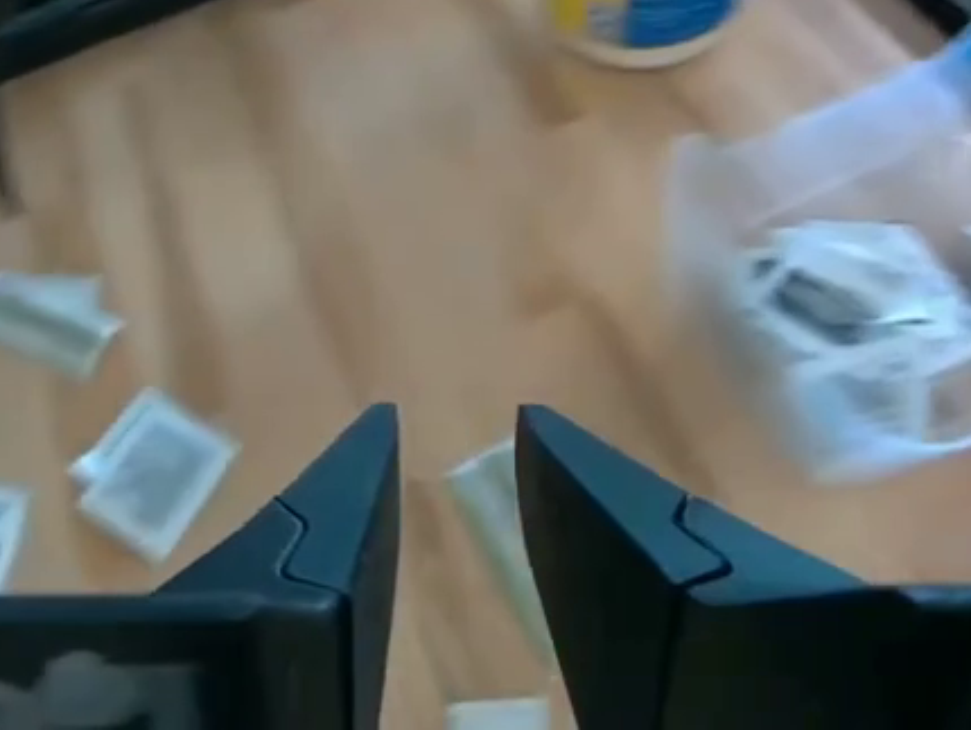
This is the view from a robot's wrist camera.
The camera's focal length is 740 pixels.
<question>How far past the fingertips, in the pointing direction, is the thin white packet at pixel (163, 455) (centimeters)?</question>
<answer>19.2</answer>
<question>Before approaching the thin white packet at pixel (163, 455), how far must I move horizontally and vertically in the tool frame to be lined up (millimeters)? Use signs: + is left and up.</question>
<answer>(118, -118)</answer>
